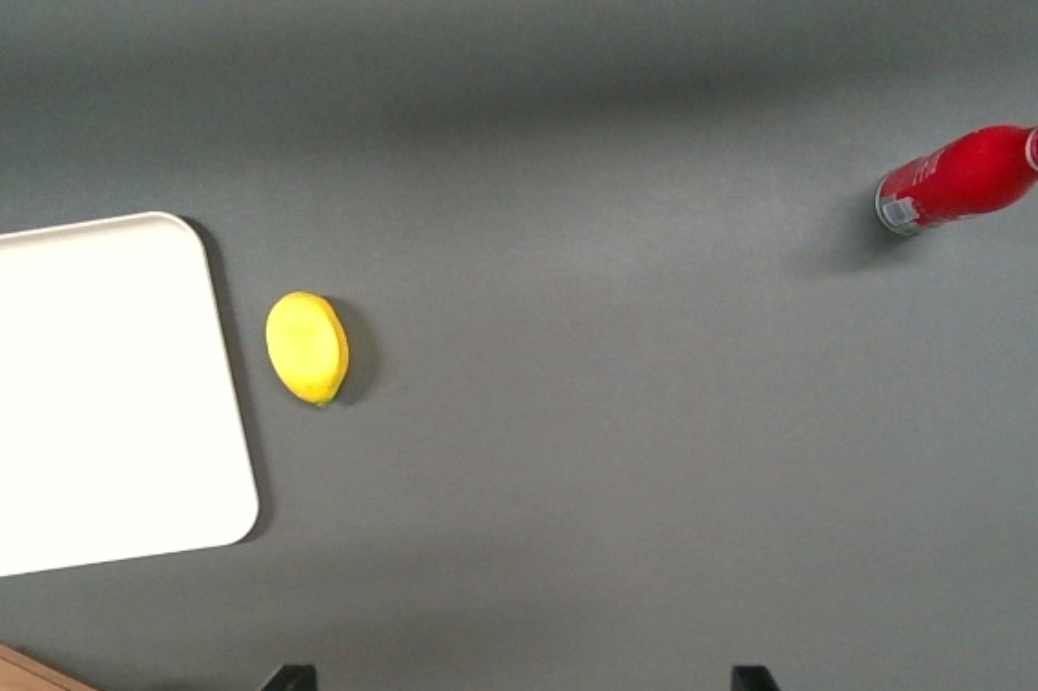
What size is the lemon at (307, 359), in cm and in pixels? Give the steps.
Real size ≈ 8.2 cm
Edges: (307, 292), (307, 402)
Size in the image = 402 - 292 = 110 px
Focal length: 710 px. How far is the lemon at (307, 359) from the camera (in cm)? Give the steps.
Distance = focal length * real size / size in the image = 710 * 8.2 / 110 = 52.9 cm
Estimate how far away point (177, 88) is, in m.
0.53
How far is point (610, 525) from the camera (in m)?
0.59
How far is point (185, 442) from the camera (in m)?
0.57
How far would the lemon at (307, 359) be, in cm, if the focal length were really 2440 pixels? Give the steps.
Distance = focal length * real size / size in the image = 2440 * 8.2 / 110 = 181.9 cm
